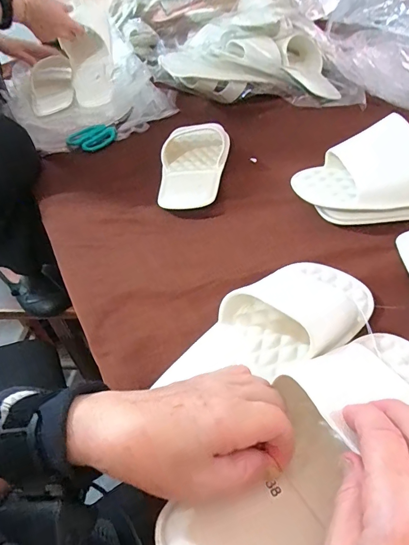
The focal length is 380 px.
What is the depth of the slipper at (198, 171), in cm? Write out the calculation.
Edge pixels: (195, 125), (194, 209)
True size across the view ≈ 12.1 cm
Apparent size = √((195 − 194)² + (209 − 125)²) = 84 px
Distance from the camera = focal length × true size ÷ apparent size = 380 × 12.1 ÷ 84 = 54.7 cm
